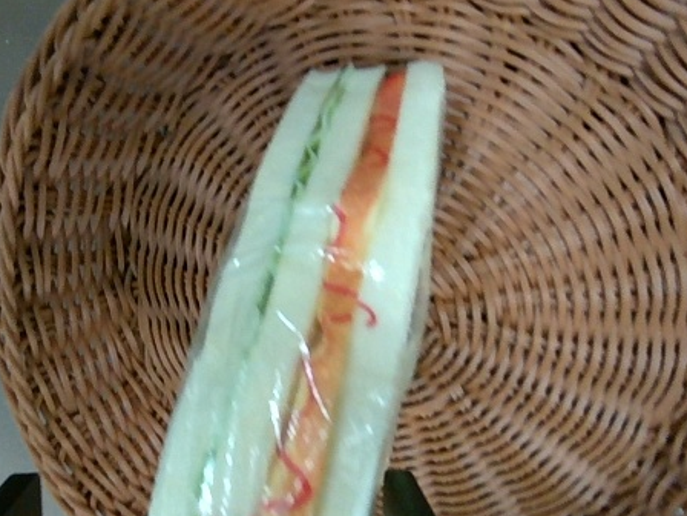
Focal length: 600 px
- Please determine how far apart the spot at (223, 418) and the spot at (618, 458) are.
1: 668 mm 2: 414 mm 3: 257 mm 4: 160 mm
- 4
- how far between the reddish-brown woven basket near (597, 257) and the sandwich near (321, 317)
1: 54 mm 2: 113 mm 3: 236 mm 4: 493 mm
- 2
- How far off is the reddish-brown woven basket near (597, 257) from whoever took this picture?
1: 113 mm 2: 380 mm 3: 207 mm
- 3
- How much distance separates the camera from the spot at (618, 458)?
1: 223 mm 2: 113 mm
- 1
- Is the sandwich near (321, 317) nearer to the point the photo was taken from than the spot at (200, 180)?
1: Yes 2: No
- 1
